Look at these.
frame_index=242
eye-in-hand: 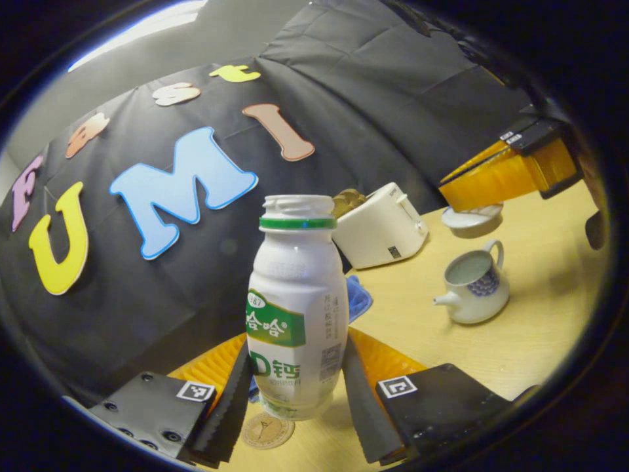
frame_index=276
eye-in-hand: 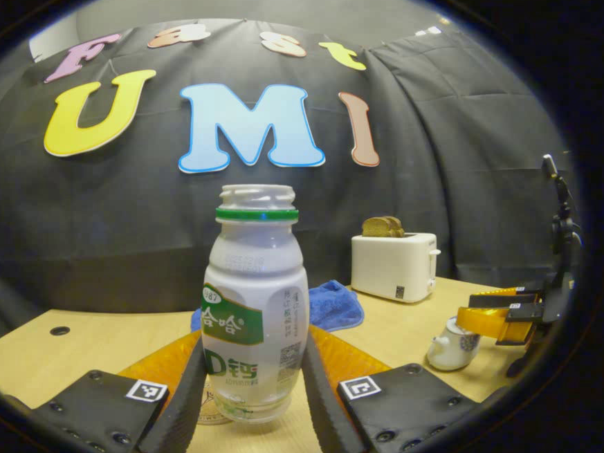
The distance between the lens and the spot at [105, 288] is 36.5cm.
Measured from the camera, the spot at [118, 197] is 38.3cm away.
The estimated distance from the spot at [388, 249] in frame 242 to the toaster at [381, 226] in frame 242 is 6.7cm.
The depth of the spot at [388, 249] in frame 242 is 44.4cm.
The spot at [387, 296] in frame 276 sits 48.1cm from the camera.
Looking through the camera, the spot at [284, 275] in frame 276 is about 9.4cm away.
